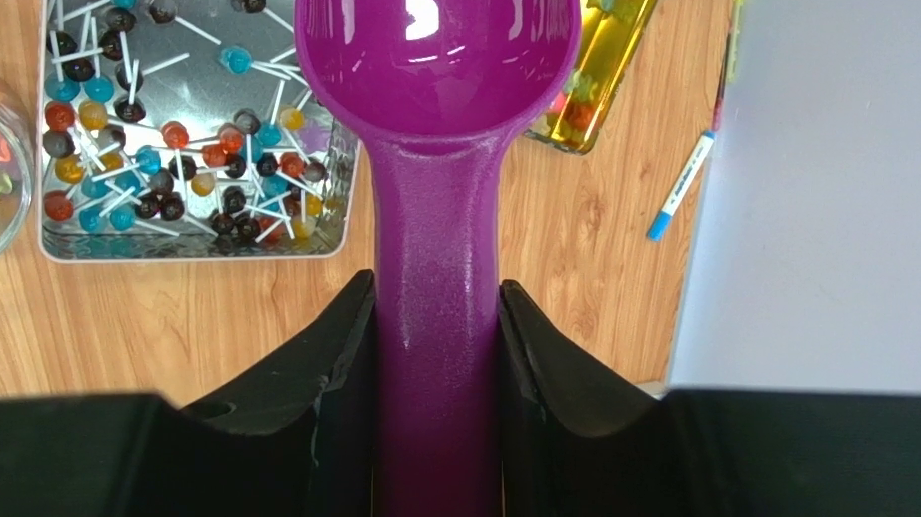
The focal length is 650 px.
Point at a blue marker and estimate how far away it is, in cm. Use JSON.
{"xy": [707, 135], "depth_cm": 64.6}
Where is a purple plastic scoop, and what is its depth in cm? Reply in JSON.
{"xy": [431, 10], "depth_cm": 11.0}
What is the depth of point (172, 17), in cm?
35.9
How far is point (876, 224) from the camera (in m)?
0.564
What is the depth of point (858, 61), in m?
0.560
